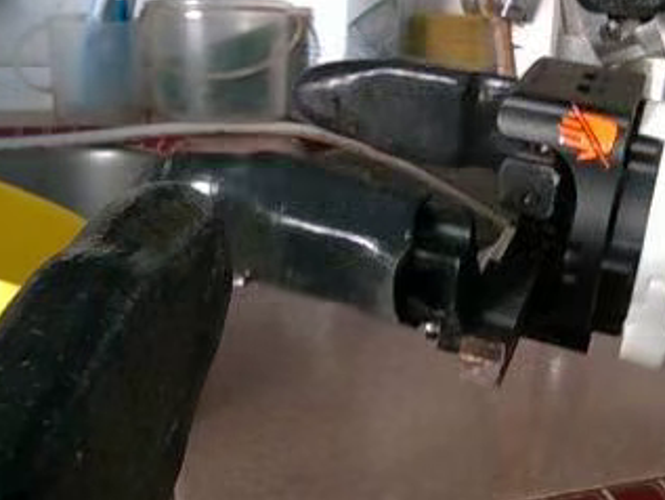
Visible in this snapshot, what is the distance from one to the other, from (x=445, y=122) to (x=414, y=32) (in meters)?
0.544

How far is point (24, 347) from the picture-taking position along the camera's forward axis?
0.222ft

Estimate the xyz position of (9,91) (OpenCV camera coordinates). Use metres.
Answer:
(-0.263, -0.132, 0.714)

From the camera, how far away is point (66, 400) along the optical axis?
0.212ft

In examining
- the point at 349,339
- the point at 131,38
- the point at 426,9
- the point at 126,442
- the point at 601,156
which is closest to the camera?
the point at 126,442

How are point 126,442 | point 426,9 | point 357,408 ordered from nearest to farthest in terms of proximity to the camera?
point 126,442, point 357,408, point 426,9

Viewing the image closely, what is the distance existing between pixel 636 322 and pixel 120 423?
12.9 cm

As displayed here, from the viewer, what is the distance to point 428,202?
0.538 ft

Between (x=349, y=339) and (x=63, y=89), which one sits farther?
(x=63, y=89)

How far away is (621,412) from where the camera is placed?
29.2 centimetres

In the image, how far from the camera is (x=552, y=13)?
72.5 centimetres

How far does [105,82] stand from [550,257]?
21.89 inches

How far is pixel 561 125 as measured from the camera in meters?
0.170

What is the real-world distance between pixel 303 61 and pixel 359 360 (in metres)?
0.409

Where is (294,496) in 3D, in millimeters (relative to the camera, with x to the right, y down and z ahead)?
(-10, 69, 249)

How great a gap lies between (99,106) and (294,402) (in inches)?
17.49

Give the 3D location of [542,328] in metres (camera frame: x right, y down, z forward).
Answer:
(0.049, 0.018, 0.194)

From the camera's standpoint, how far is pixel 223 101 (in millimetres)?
641

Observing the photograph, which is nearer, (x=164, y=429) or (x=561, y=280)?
(x=164, y=429)

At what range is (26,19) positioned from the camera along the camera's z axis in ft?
2.293

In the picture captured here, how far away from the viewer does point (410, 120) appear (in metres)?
0.243

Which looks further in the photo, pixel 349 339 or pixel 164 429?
pixel 349 339
